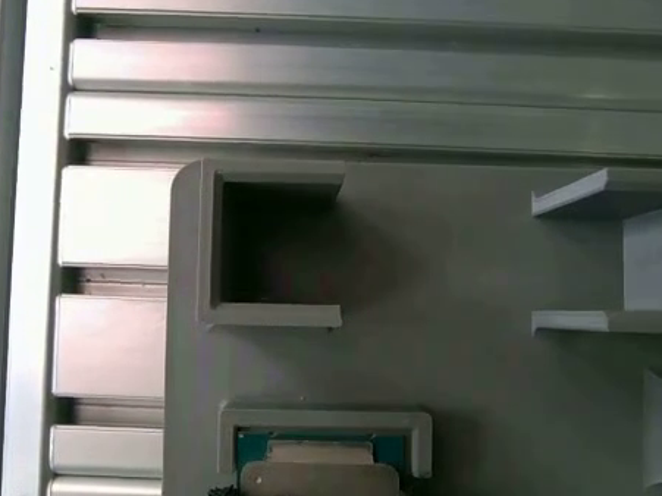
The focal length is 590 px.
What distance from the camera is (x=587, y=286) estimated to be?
0.179m

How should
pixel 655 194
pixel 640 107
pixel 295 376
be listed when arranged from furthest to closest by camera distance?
1. pixel 640 107
2. pixel 295 376
3. pixel 655 194

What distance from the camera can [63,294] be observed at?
0.175 meters

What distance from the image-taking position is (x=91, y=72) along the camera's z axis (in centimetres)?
17.9

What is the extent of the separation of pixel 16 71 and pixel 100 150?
3.7cm

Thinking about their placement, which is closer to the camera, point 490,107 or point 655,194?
point 655,194

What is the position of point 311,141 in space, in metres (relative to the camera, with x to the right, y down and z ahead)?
(-0.006, -0.033, 0.182)

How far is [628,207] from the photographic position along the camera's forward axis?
162 mm

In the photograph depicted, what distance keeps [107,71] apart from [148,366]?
0.305ft

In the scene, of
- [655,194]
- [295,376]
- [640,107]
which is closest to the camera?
[655,194]

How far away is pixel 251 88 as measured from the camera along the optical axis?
18.3 centimetres

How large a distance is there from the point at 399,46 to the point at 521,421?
0.398 feet

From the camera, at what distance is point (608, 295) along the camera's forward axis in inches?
7.05

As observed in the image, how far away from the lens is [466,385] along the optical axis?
0.173 m

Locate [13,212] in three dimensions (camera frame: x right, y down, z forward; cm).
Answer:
(-9.9, -1.1, 17.5)

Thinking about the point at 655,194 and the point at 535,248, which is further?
the point at 535,248

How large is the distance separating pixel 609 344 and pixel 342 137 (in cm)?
10.1

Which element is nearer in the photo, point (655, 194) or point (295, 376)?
point (655, 194)

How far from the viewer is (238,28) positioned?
0.611 ft

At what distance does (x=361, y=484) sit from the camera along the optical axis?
150mm

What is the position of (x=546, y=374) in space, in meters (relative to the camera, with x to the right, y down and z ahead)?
(0.063, 0.038, 0.175)

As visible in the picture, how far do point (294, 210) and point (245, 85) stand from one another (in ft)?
0.144

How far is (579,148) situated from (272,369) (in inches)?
4.59
